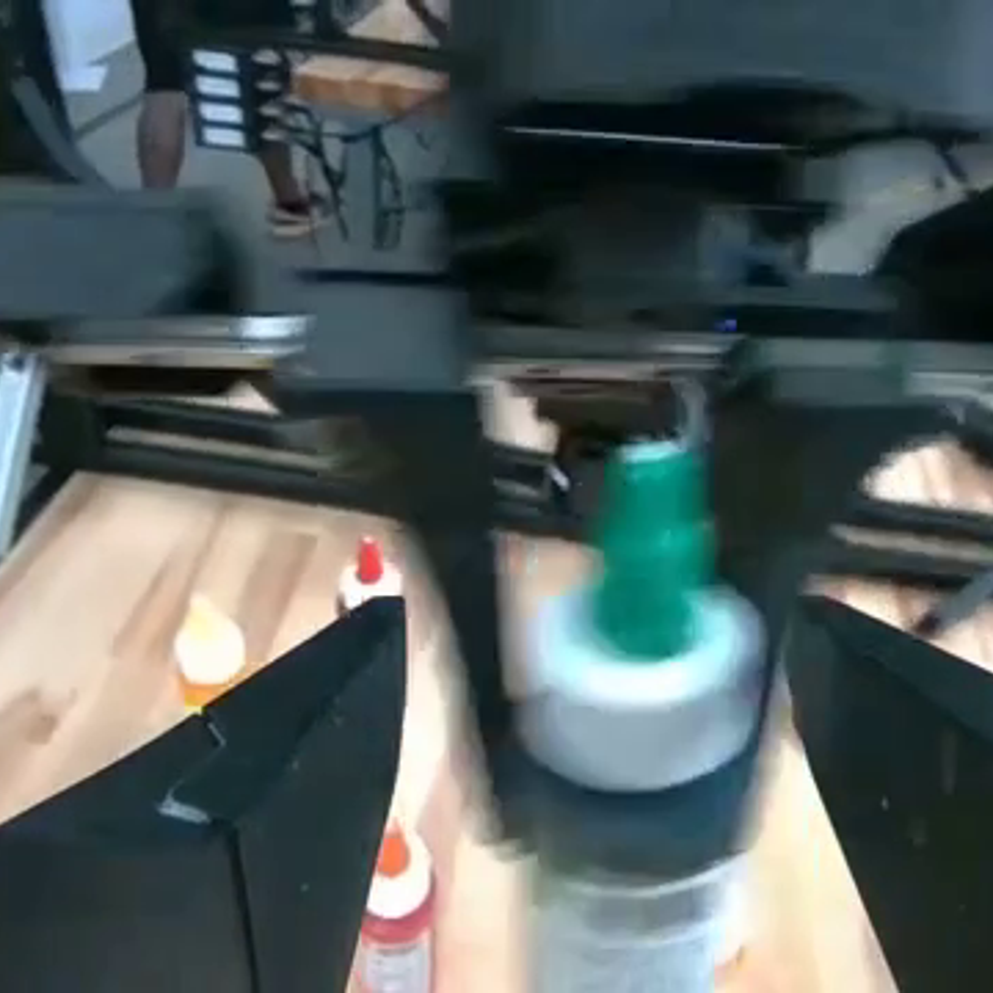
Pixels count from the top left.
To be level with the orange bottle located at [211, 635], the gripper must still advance 256 mm.
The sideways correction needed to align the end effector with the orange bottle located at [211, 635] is 156 mm to the left.
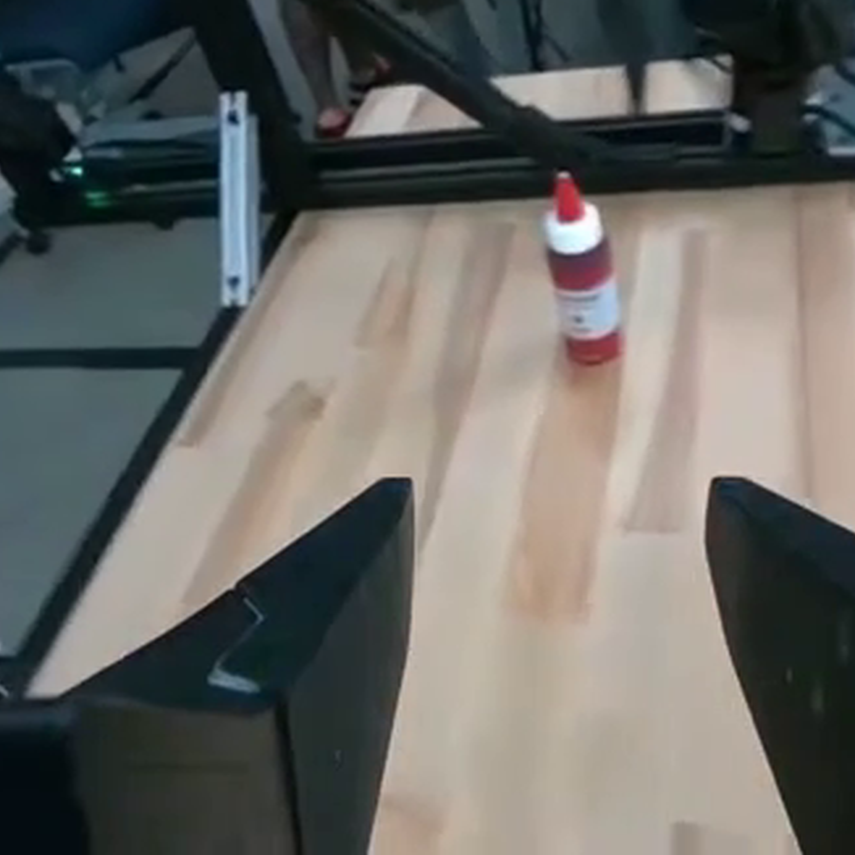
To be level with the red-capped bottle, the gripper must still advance 346 mm.
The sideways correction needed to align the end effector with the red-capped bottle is 32 mm to the right.
